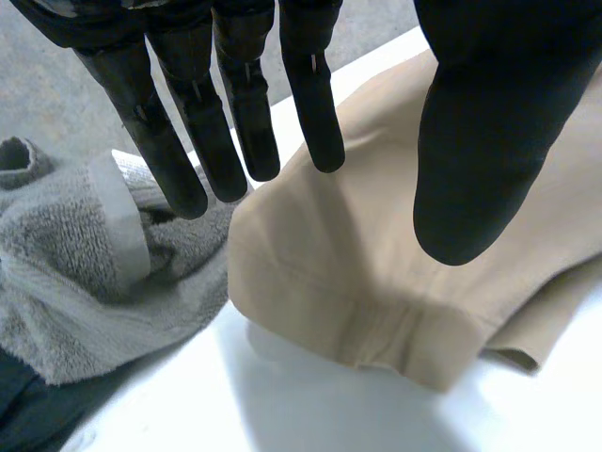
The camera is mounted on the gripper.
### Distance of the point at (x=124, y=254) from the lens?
0.244 m

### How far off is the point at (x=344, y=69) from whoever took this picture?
0.770 m

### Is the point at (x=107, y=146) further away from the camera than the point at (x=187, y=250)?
yes

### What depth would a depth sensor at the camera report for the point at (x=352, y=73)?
0.704 m

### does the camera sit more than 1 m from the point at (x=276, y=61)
no

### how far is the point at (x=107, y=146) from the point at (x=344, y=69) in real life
0.492 m

